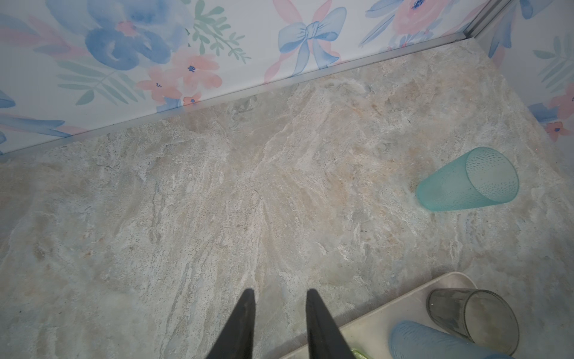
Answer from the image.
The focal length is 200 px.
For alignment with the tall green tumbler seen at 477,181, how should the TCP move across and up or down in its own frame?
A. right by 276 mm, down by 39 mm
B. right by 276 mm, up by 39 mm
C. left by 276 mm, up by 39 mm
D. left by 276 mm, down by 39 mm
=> A.
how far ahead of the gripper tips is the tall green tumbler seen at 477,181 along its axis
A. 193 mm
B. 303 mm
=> A.
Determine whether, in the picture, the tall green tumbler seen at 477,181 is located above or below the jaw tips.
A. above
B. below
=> A.
